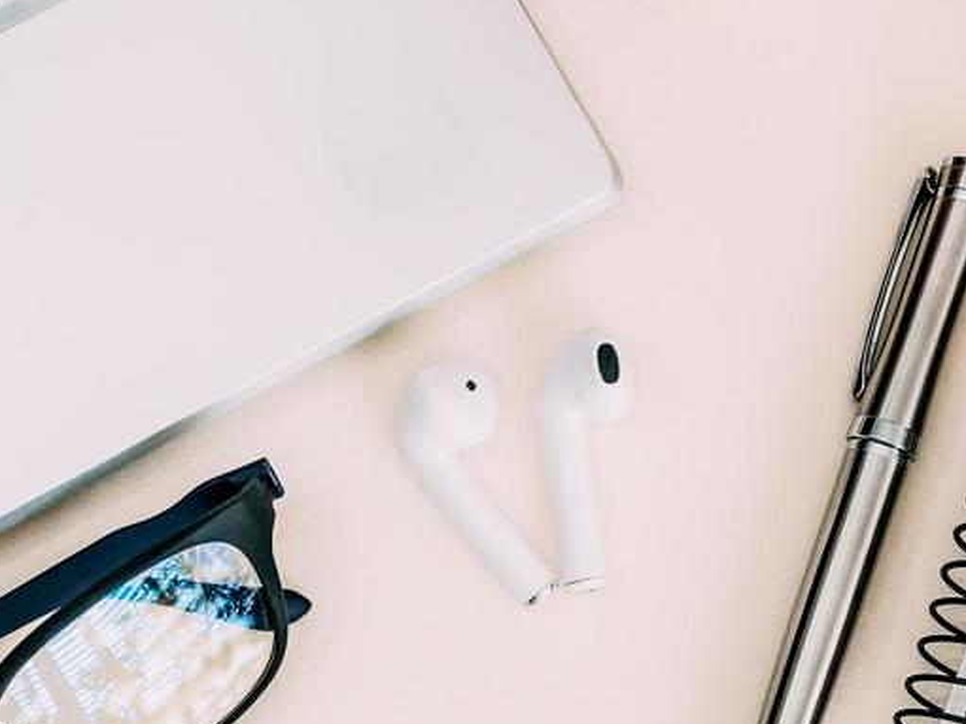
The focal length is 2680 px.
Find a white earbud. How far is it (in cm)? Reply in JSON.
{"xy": [569, 456], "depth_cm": 44.5}
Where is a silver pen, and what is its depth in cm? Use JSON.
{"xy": [861, 486], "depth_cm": 44.2}
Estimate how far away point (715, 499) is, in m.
0.449
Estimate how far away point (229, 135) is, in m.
0.436
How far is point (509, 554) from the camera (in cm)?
44.2
